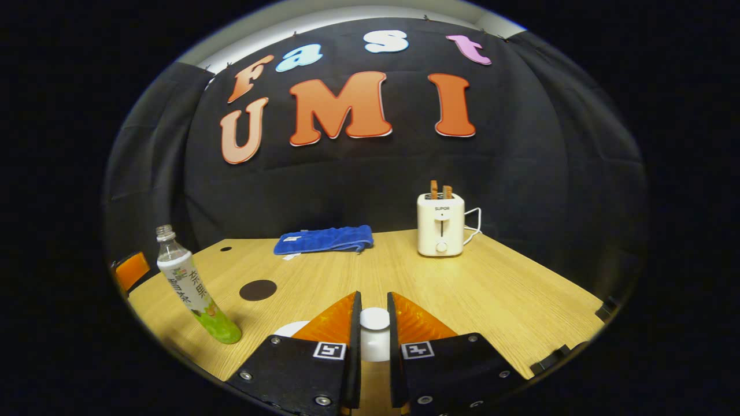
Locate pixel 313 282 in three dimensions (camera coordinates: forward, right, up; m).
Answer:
(0.350, -0.121, -0.164)

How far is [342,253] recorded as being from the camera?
516 mm

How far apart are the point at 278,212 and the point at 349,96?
0.560m

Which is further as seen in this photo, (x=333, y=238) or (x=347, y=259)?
(x=333, y=238)

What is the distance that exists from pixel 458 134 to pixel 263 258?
0.792 meters

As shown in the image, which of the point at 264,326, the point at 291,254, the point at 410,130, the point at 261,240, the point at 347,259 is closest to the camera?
the point at 264,326

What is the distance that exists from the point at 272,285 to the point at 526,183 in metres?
0.838

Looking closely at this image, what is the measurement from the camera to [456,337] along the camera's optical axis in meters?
0.062

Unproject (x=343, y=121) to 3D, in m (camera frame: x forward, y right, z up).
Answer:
(0.562, -0.094, 0.355)

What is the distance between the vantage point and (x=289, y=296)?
29.2 cm

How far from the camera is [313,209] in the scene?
651 millimetres

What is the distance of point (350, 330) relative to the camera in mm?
83

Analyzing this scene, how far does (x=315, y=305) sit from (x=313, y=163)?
51.7 centimetres

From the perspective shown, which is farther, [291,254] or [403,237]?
[403,237]

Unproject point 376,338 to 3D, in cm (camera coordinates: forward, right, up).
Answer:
(8.1, 0.3, -7.9)

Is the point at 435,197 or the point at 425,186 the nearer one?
the point at 435,197

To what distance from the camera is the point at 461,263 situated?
367 mm

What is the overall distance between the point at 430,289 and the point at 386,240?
1.010 ft

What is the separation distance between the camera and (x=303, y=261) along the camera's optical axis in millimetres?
464

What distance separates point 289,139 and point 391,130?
14.42 inches

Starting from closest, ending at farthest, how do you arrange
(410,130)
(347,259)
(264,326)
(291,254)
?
1. (264,326)
2. (347,259)
3. (291,254)
4. (410,130)

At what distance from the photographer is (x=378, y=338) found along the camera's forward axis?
0.263 feet

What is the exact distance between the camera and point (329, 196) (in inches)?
25.04
